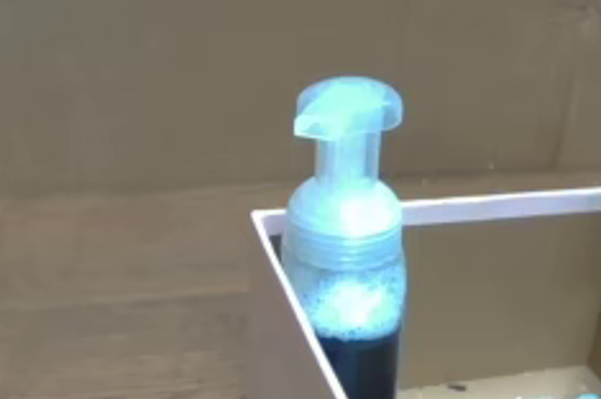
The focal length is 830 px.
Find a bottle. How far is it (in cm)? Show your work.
Pixel: (341, 239)
Endpoints: (285, 269), (405, 269)
Size in pixels = 405 - 285 = 120 px
Actual size: about 4.4 cm
Distance = focal length * actual size / size in pixels = 830 * 4.4 / 120 = 30.4 cm
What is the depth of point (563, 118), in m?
0.663
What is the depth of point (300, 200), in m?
0.288
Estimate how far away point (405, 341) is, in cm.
39.4
